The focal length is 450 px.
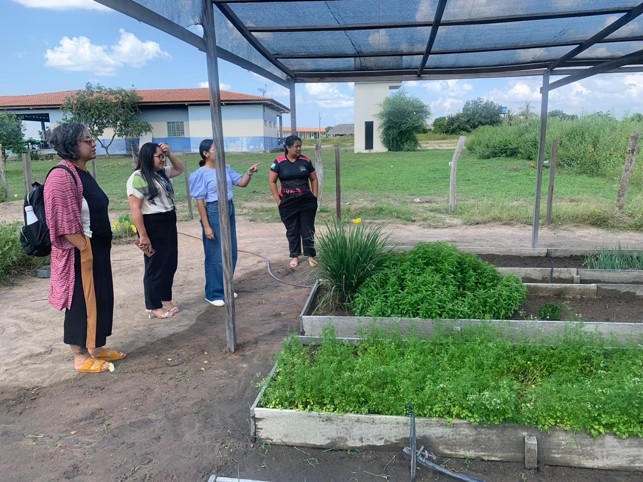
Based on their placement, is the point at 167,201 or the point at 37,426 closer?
the point at 37,426

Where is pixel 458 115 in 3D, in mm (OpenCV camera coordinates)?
(15068, -13746, 49438)

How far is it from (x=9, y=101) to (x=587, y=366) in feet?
155

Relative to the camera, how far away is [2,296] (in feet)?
19.1

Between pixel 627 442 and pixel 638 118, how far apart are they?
94.7ft

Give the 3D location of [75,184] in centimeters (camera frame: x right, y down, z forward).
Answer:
(-190, -44, 347)

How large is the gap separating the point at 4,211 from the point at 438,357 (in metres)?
13.1

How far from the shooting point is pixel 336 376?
2.91 metres

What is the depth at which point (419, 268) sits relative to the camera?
440 cm

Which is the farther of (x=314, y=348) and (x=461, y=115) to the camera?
(x=461, y=115)

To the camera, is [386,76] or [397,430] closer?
[397,430]

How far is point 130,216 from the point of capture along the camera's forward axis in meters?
10.2

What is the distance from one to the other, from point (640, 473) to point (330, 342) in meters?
2.02

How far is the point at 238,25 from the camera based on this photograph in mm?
4566

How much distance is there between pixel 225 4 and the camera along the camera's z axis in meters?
4.09

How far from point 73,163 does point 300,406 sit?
2561 mm

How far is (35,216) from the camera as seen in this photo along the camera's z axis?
3461mm

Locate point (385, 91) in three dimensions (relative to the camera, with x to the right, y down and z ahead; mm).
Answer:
(6176, -14411, 43469)

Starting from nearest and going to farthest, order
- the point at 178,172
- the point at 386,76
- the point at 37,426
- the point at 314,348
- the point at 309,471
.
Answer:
1. the point at 309,471
2. the point at 37,426
3. the point at 314,348
4. the point at 178,172
5. the point at 386,76

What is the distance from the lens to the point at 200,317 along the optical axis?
16.5ft

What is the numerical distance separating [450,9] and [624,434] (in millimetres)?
3830

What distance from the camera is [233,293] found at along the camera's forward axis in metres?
4.11

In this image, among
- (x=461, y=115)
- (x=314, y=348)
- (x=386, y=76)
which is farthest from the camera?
(x=461, y=115)
